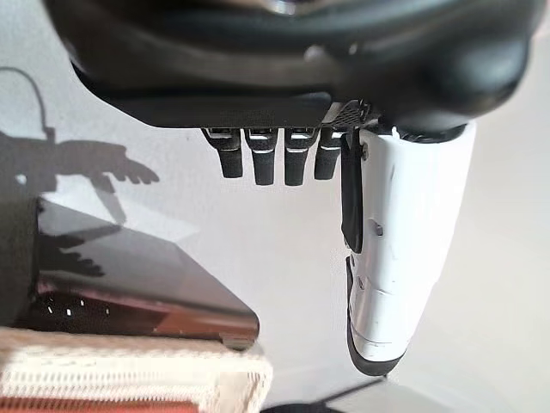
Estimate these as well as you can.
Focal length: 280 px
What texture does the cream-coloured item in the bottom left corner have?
A ribbed, woven-looking texture
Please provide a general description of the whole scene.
A black robotic hand with a large white and black digit extends into view from the top, above a pale surface. On the left, a dark, glossy, flat-faced object lies beside a cream-coloured textured item with a reddish-brown area. Strong light casts a shadow of a hand-like shape on the left side.
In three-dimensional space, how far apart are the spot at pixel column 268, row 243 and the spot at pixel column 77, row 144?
I'd say 18.7 inches.
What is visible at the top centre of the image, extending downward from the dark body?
Four black robotic fingers
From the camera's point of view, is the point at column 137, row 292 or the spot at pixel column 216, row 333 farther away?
My answer is the spot at pixel column 216, row 333.
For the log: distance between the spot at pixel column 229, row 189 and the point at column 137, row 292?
Somewhere around 17.1 inches.
